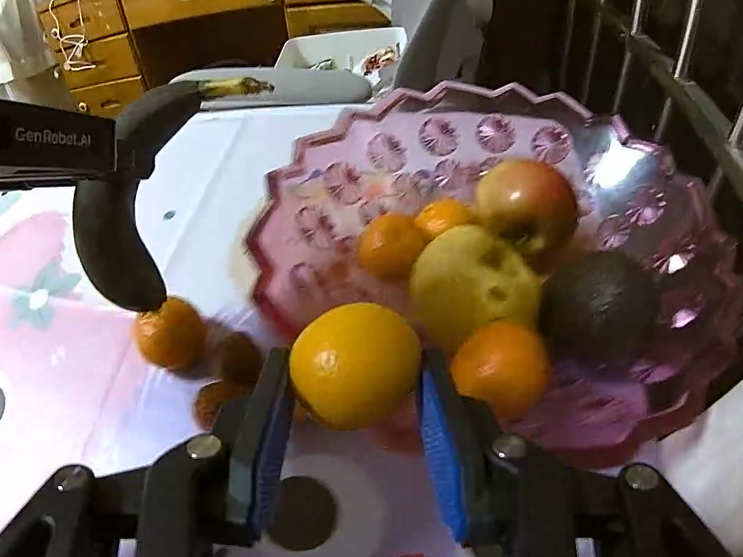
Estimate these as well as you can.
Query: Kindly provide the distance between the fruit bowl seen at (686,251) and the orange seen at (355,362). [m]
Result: 0.231 m
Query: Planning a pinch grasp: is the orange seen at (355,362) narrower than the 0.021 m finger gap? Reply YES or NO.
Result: NO
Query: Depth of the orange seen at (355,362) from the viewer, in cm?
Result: 10.6 cm
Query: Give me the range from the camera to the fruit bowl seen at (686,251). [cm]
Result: 21.9 cm
